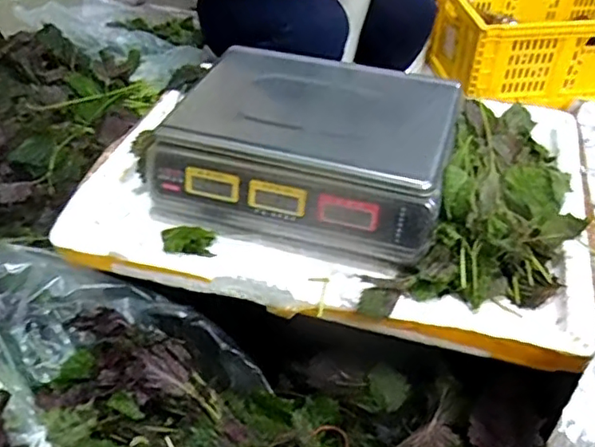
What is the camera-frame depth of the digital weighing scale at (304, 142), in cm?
76.5
